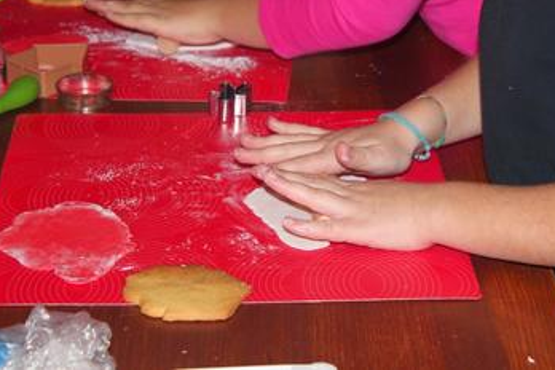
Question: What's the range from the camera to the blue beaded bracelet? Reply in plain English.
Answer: The blue beaded bracelet lies at roughly 1.48 metres from the camera.

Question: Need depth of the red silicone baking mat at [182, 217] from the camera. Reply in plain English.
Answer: In this image, the depth of the red silicone baking mat at [182, 217] is roughly 1.38 metres.

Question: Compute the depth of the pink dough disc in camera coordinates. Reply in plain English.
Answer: The pink dough disc appears at a camera distance of 1.34 metres.

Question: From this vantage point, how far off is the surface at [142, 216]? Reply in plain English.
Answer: The distance between the lens and the surface at [142, 216] is 1.37 metres.

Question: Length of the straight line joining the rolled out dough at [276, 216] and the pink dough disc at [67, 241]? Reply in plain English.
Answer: The rolled out dough at [276, 216] and the pink dough disc at [67, 241] are 0.17 metres apart.

